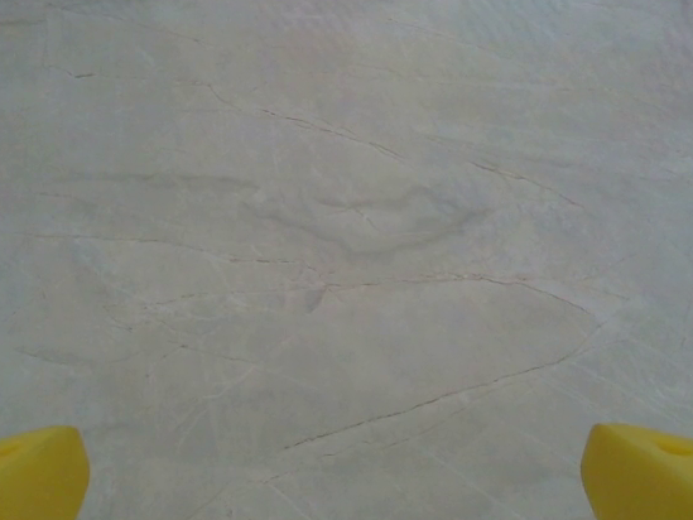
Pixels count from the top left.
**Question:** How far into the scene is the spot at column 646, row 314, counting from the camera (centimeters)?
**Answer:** 18.3 centimeters.

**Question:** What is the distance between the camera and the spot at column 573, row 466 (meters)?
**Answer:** 0.148 meters.

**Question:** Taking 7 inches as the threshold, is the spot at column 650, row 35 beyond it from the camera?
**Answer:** Yes.

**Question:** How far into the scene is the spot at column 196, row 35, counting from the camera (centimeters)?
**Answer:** 27.7 centimeters.

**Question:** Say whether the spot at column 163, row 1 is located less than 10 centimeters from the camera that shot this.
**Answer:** No.

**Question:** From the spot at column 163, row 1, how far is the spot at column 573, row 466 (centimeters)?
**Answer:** 32.1 centimeters.

